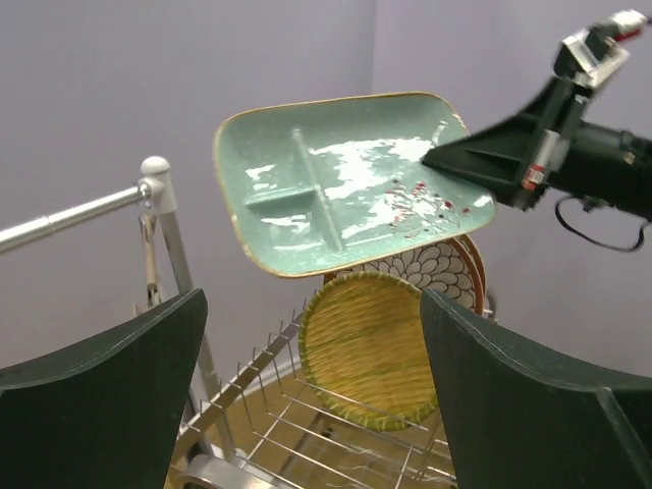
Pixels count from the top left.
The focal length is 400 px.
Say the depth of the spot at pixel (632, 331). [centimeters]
about 61.3 cm
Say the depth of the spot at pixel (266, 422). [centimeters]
about 84.3 cm
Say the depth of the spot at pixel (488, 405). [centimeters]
about 8.9 cm
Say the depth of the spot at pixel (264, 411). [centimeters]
about 87.3 cm
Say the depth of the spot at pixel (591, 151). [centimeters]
about 30.5 cm
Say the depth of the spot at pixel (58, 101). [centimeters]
about 54.7 cm
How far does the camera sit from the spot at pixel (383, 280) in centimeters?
about 42.5 cm
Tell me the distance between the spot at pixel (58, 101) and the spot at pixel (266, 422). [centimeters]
about 68.9 cm
